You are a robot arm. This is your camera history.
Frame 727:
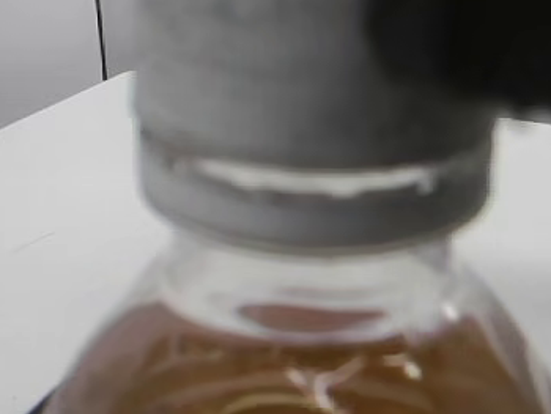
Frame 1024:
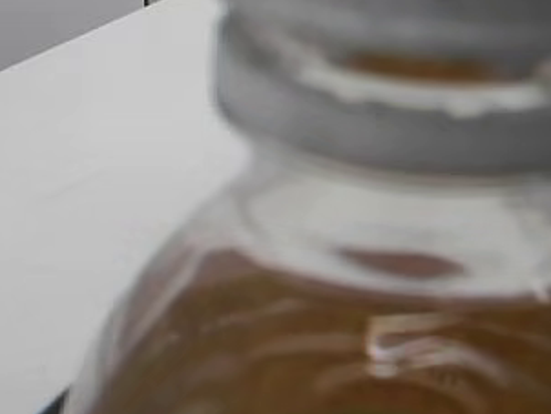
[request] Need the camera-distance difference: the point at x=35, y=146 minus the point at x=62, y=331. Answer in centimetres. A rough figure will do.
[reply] By about 14 centimeters.
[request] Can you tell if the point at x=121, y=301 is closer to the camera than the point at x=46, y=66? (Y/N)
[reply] Y
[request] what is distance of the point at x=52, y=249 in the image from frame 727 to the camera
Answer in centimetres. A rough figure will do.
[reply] 44 centimeters from the camera.
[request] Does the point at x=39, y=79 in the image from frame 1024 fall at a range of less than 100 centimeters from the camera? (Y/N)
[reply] Y
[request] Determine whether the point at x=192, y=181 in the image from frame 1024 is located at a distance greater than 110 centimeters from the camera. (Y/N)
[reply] N
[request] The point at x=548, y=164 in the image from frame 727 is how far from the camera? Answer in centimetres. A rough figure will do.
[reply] The depth is 55 centimeters.
